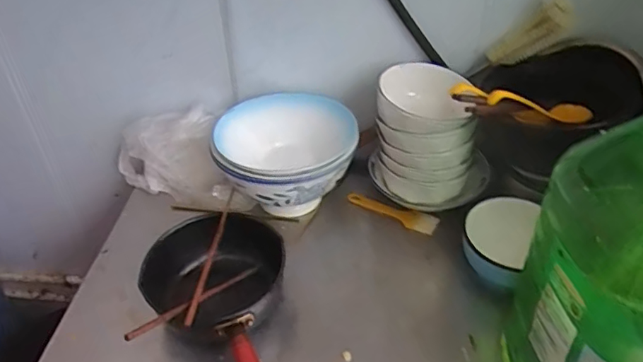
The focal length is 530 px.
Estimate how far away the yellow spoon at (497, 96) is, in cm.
76.1
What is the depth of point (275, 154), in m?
0.811
